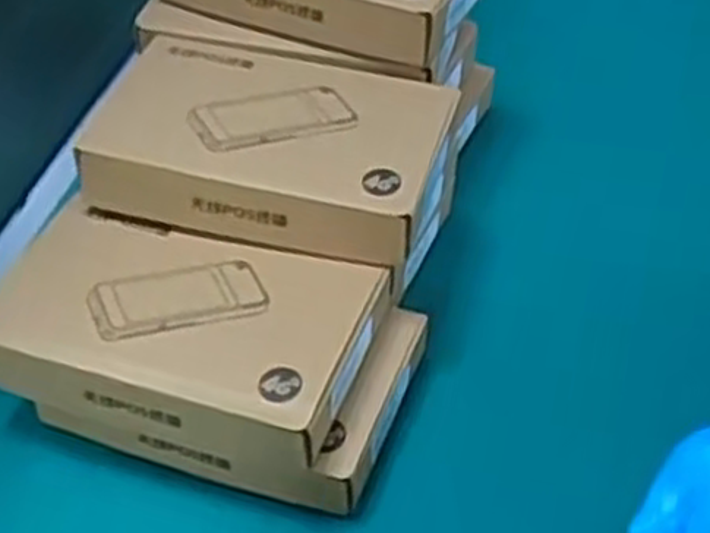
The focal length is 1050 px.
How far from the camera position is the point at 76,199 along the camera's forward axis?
0.42m

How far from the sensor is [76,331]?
375 millimetres

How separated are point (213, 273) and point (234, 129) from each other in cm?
5.7

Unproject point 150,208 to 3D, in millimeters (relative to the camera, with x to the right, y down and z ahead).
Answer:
(-78, -22, 406)

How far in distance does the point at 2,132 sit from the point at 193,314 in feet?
1.32

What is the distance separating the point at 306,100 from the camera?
1.368ft

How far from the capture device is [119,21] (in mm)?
680

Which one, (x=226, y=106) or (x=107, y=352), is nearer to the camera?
(x=107, y=352)

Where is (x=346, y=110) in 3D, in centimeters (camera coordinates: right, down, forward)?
(-0.3, -6.1, 40.9)

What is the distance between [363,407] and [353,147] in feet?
0.32

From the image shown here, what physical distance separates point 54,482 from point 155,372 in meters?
0.08

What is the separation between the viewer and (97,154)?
39.9cm

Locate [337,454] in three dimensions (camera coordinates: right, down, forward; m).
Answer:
(-0.006, 0.065, 0.370)

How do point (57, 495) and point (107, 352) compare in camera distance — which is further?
point (57, 495)

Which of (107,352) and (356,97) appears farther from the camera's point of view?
(356,97)

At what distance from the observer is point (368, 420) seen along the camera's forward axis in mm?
377

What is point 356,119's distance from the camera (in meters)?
0.41

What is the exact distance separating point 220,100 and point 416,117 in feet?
0.26

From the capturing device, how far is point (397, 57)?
1.401 feet

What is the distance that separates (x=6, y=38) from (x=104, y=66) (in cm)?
8.4

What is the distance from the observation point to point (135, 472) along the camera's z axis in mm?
400
